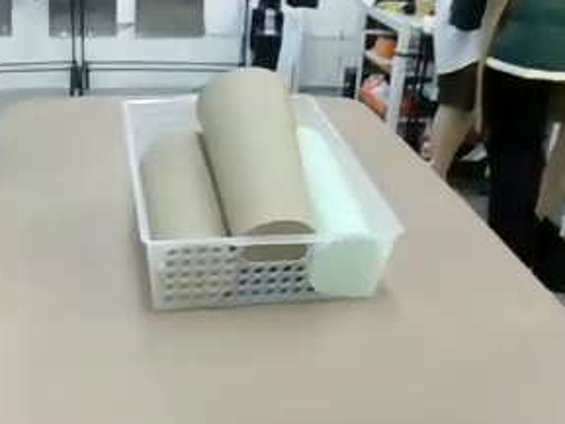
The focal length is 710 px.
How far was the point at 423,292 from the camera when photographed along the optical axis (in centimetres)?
62.1

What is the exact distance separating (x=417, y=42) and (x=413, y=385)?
276.3cm

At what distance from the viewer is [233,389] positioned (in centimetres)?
48.0

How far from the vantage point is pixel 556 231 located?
2386 mm

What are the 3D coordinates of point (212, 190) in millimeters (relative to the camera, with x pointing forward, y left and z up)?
(596, 59, 18)

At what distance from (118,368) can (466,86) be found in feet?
7.109

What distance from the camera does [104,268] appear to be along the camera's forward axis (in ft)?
2.030

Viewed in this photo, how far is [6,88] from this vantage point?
4.006 meters

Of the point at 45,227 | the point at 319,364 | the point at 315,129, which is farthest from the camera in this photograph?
the point at 315,129

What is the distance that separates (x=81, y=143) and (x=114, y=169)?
0.107 m

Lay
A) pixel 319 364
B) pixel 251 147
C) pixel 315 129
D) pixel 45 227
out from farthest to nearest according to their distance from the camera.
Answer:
1. pixel 315 129
2. pixel 45 227
3. pixel 251 147
4. pixel 319 364

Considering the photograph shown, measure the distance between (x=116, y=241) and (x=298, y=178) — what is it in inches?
8.29

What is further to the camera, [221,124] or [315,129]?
[315,129]

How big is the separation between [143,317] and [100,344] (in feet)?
0.160

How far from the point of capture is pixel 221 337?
0.536 meters

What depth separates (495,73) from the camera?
2042 millimetres

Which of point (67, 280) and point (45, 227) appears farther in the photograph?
point (45, 227)

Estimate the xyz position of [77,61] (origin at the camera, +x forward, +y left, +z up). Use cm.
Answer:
(400.3, 119.2, 90.3)

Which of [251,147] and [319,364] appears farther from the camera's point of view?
[251,147]

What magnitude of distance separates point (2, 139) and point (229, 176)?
19.30 inches

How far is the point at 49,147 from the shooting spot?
897mm

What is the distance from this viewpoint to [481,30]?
7.099 feet

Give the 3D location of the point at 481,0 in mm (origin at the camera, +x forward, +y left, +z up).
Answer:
(2082, -617, 659)
